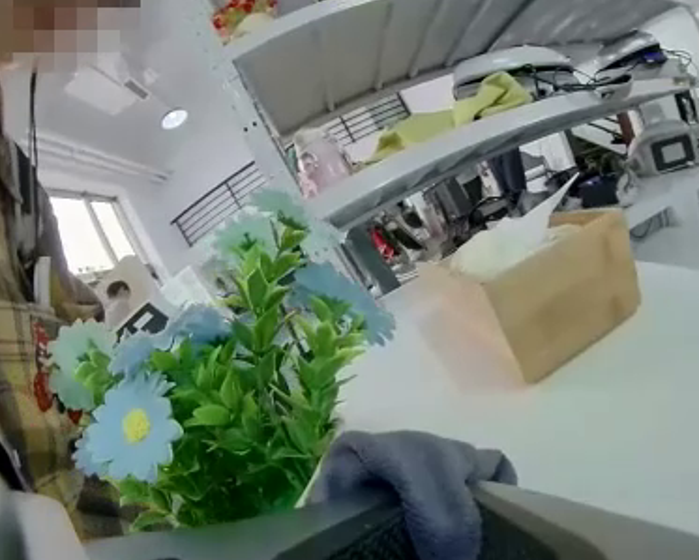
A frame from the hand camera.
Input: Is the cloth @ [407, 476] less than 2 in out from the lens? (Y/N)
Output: N
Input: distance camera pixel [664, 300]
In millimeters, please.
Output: Around 130 mm
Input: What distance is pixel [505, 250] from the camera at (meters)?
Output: Around 0.212 m
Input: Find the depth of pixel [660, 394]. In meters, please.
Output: Around 0.082 m
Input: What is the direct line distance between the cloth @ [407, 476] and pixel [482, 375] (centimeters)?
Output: Around 15.5 cm
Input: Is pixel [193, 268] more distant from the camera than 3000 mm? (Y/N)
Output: Y
